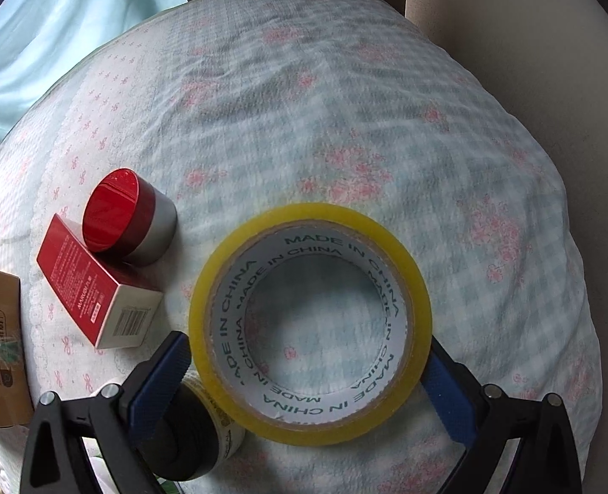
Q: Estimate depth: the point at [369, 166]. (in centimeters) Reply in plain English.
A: 13.6 cm from the camera.
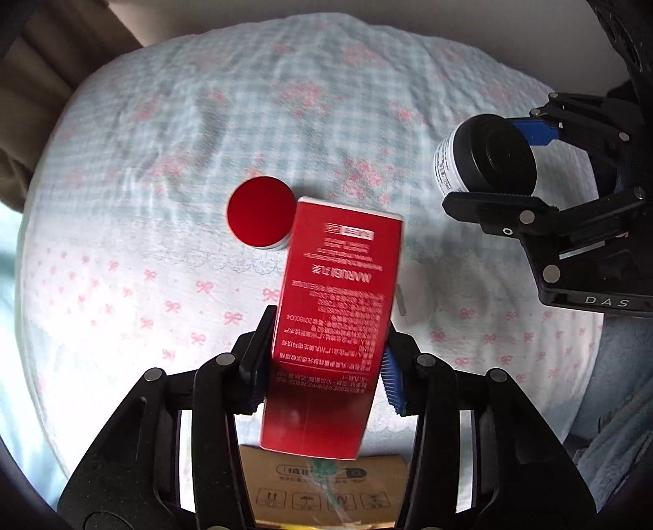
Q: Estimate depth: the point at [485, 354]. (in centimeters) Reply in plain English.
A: 19.3 cm from the camera.
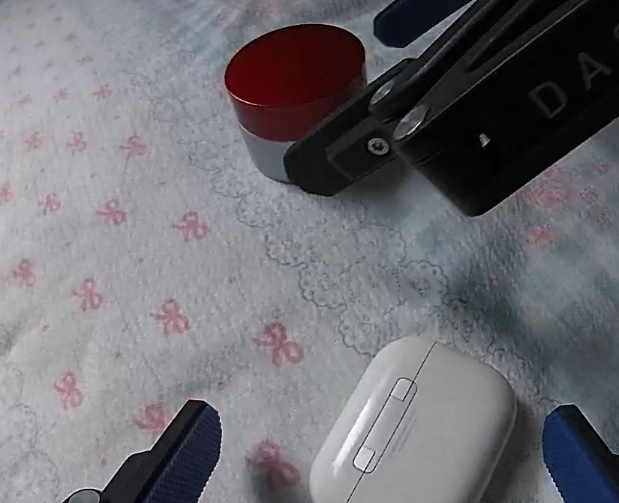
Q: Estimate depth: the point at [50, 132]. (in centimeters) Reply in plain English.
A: 22.5 cm from the camera.
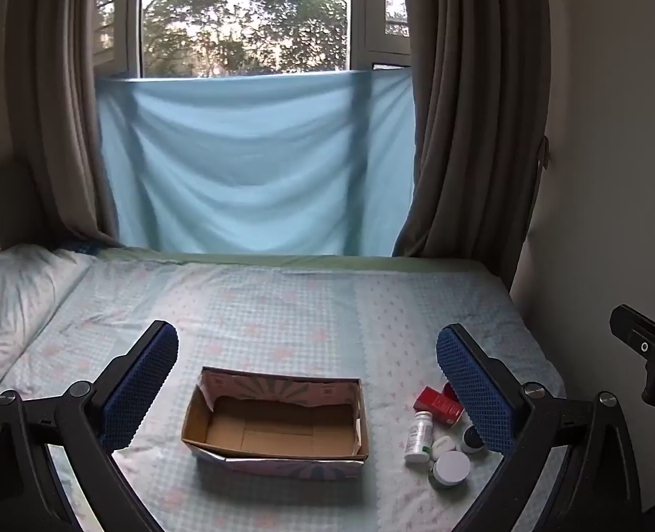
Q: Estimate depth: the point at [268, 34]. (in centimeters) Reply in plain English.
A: 81.9 cm from the camera.
